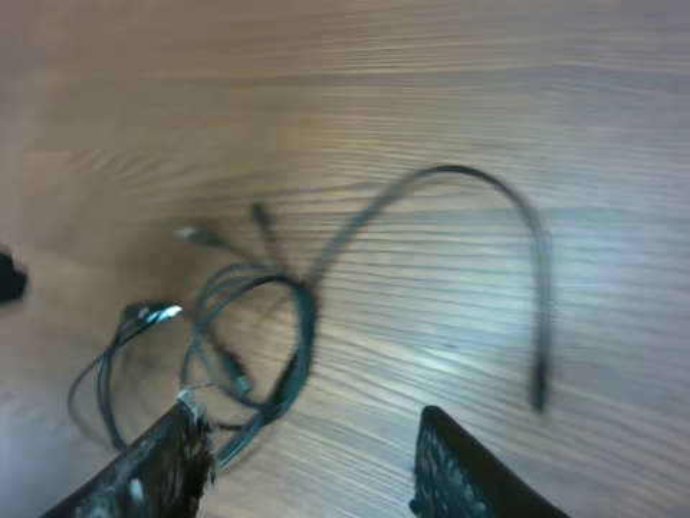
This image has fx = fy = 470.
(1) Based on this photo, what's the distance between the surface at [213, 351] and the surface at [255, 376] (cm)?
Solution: 4.8 centimetres
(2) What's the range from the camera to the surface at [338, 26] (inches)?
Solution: 16.4 inches
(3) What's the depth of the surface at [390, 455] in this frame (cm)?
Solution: 34.2 centimetres
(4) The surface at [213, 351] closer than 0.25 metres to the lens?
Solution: no
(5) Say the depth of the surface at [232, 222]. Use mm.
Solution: 425 millimetres
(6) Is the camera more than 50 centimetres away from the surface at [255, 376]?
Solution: no
